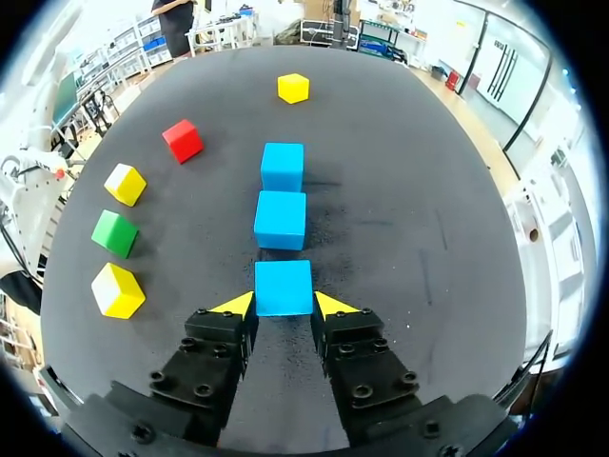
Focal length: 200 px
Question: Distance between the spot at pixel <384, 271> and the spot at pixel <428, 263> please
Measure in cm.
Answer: ~4.2 centimetres

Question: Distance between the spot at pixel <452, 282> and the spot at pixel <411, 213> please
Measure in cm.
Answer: ~7.0 centimetres

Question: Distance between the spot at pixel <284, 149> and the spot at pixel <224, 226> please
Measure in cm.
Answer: ~7.3 centimetres

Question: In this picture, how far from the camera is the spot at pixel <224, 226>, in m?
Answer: ~0.146 metres

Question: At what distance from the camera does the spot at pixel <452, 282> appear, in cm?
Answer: ~12.1 centimetres

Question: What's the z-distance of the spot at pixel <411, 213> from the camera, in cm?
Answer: ~15.0 centimetres

